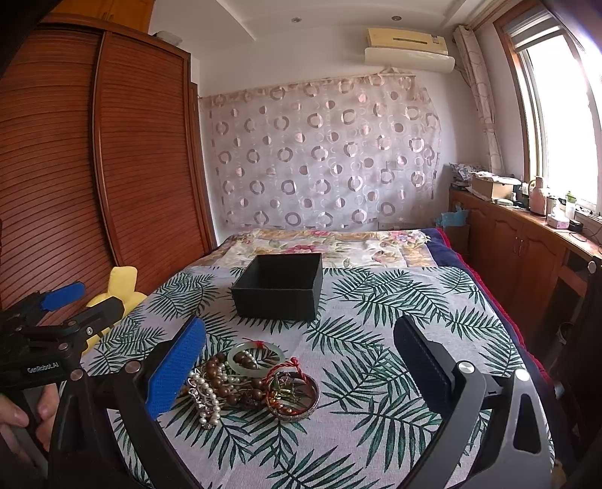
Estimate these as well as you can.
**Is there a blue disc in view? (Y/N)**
N

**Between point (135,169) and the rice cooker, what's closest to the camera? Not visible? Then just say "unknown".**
unknown

**Work out how far the open black box is from the camera's viewpoint. Report lengths in metres. Number only. Not visible? Then just say "unknown".**
0.32

